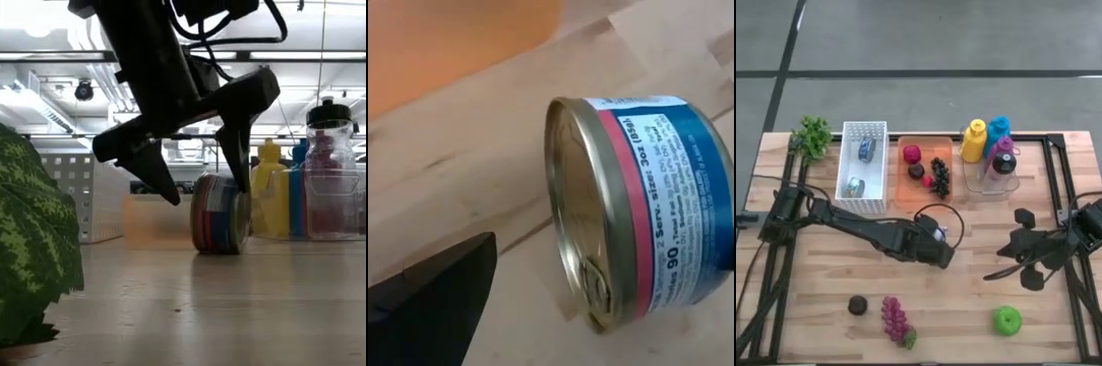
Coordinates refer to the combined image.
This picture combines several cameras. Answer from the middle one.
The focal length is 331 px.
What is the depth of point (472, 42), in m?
0.18
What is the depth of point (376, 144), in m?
0.16
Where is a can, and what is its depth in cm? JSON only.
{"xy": [649, 203], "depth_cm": 8.7}
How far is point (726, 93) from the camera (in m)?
0.20
